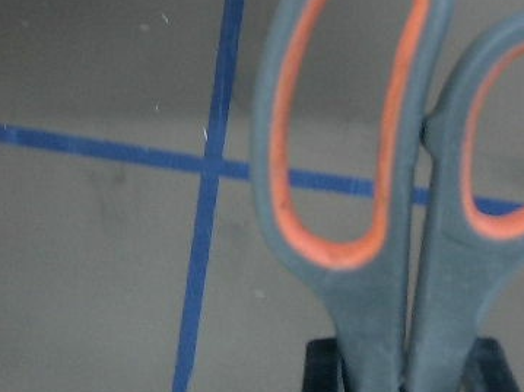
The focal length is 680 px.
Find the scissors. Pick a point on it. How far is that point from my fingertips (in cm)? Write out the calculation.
Where the fingertips would meet: pixel (402, 378), depth: about 16.0 cm
Scissors: pixel (402, 381), depth: about 14.8 cm
Ahead = object depth - fingertip depth = 14.8 - 16.0 = -1.2 cm
Right of the fingertips: about -0.1 cm
Down from the fingertips: about -0.4 cm
Total distance = sqrt(ahead^2 + right^2 + down^2) = sqrt((-1.2)^2 + (-0.1)^2 + (-0.4)^2) = 1.3 cm
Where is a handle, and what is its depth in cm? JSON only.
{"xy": [473, 248], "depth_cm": 14.2}
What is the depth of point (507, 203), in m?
0.382
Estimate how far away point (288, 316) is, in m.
0.381
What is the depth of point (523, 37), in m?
0.142
